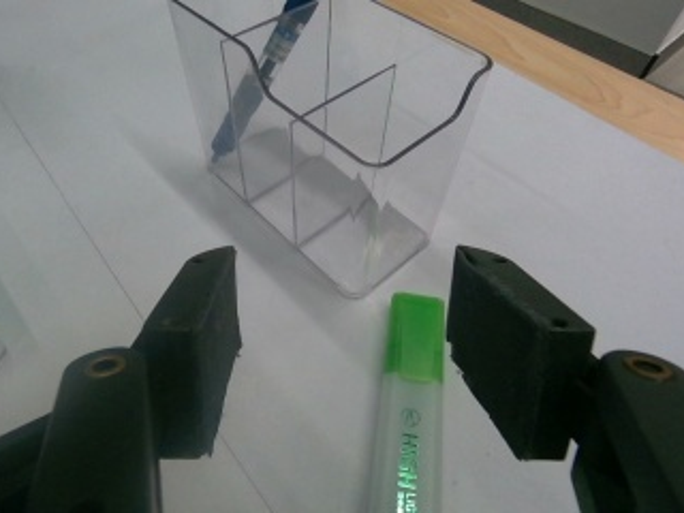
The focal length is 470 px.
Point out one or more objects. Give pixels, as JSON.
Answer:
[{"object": "clear organizer", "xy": [332, 137]}]

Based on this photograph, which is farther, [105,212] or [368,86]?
[105,212]

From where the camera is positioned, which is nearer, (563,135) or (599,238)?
(599,238)

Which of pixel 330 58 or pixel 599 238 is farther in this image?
pixel 599 238

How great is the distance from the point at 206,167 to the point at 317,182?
0.12 metres

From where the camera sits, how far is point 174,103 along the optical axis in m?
0.31

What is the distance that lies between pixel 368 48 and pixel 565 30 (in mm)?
1600

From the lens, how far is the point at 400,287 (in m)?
0.23

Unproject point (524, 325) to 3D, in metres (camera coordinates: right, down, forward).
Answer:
(0.030, 0.011, 0.079)

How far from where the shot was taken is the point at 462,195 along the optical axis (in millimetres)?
266

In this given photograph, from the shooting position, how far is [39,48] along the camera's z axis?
1.099 feet

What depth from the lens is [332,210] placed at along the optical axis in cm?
18.6

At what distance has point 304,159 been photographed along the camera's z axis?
0.583 ft

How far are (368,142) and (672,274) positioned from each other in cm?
16.4

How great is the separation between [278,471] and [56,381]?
0.341 ft

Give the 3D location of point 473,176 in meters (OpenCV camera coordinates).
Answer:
(0.075, -0.046, 0.276)

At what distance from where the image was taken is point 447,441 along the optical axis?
18.6 centimetres

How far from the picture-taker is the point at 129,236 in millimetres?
238
